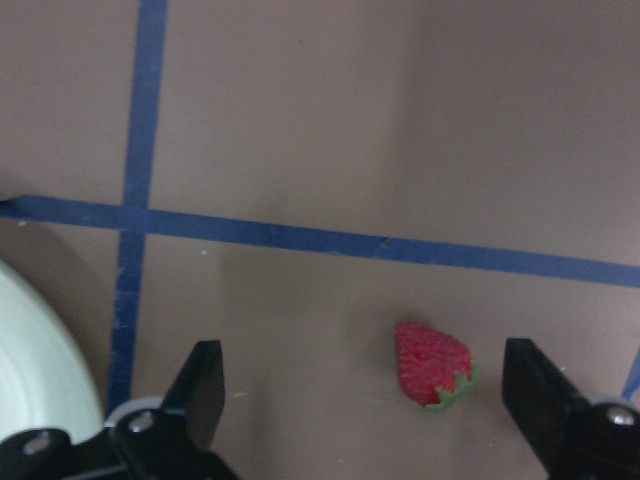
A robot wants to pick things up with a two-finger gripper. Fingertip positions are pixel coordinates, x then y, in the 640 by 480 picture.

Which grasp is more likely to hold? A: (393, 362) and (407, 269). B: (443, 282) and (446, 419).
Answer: B

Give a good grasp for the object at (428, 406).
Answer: [[374, 390], [480, 324]]

